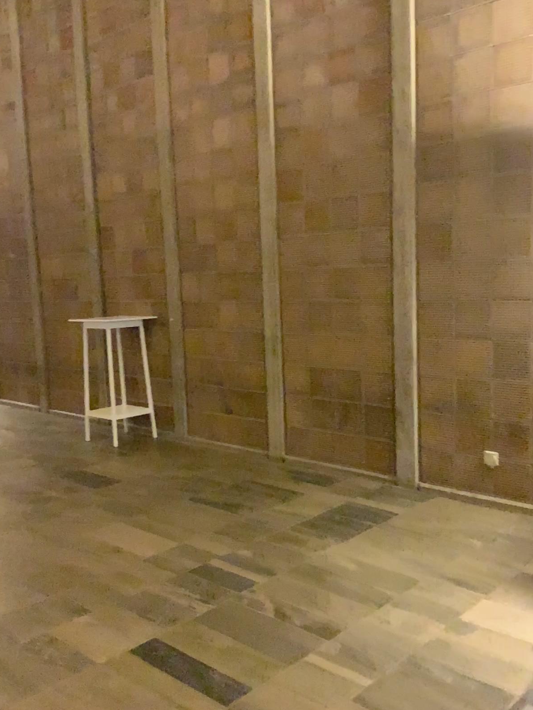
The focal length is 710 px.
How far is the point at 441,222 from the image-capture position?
4.67 m

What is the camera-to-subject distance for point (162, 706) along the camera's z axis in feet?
8.39

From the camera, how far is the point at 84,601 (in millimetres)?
3375

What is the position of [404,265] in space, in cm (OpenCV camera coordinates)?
(93, -60, 486)

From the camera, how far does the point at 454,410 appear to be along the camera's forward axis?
15.6 ft

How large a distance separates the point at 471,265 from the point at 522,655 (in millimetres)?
2455

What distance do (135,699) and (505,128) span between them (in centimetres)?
364

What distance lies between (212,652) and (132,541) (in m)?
1.34

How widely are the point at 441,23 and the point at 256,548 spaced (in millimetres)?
3393

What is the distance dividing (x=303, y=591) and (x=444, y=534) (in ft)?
3.56

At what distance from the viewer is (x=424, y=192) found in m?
4.72

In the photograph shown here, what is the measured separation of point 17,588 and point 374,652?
5.90 feet

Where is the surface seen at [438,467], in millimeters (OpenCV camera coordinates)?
(1166, 767, 4894)

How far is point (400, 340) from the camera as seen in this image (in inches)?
194

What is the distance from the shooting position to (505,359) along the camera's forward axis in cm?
446

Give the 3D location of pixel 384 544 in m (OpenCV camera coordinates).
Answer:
(0.66, 1.06, 4.00)

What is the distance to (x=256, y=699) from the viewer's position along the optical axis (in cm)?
259

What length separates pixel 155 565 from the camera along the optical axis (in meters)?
3.79
